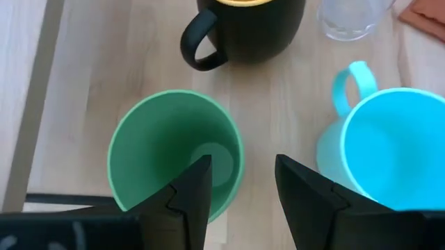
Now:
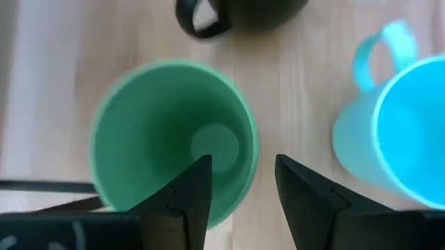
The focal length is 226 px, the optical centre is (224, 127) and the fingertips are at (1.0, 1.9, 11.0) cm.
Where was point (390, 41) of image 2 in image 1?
[355, 75]
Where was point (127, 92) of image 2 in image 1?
[138, 113]
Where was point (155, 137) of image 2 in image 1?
[160, 155]
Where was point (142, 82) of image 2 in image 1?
[151, 106]
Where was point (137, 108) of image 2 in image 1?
[147, 130]
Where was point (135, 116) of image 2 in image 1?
[145, 136]
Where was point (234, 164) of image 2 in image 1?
[228, 179]
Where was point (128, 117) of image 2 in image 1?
[140, 137]
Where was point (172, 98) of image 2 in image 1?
[175, 122]
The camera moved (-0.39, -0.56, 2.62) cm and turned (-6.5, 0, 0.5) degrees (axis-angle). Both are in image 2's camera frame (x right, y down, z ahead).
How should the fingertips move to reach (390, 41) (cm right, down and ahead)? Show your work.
Same point in image 1: (355, 75)
Lens distortion: small
Without the rotation = (355, 75) rotated by (6.5, 0, -0.5) degrees = (359, 46)
Shift in x = 359 − 390 = -31 px
Pixels from centre = 359 − 224 = 135 px
Depth = (focal length × move right − pixels from centre × move ahead) ÷ shift = (226 × (-0.39) − 135 × 2.62) ÷ (-31) = (-88.14 − 353.7) ÷ (-31) = -441.84 ÷ (-31) = 14.3 cm
Right of the camera ≈ 10.7 cm
Down from the camera ≈ -5.5 cm
Offset = (right, down, depth) − fingertips = (10.7, -5.5, 14.3) − (1.0, 1.9, 11.0) = (9.7, -7.4, 3.3) cm
Between the fingers? no
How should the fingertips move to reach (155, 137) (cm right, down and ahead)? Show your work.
Same point in image 1: (160, 155)
Lens distortion: small
Without the rotation = (160, 155) rotated by (6.5, 0, -0.5) degrees = (161, 130)
Shift in y = 130 − 137 = -7 px, too small to triangulate
Estimated depth ≈ 15.8 cm
Right of the camera = (x − centre x) × depth ÷ focal length = (155 − 224) × 15.8 ÷ 226 = -4.8 cm
Down from the camera = (y − centre y) × depth ÷ focal length = (137 − 127) × 15.8 ÷ 226 = 0.7 cm
Offset = (right, down, depth) − fingertips = (-4.8, 0.7, 15.8) − (1.0, 1.9, 11.0) = (-5.8, -1.2, 4.8) cm
Between the fingers? no
